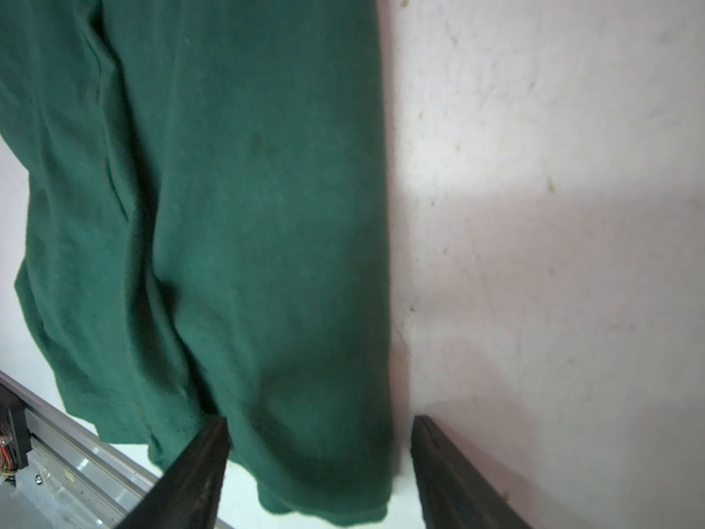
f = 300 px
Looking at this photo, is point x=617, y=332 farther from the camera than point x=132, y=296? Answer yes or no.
no
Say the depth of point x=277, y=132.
86 mm
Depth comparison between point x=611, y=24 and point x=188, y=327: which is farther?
point x=188, y=327
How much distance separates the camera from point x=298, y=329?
95 mm
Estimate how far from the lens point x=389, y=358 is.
99 mm
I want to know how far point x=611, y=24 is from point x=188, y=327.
144 mm
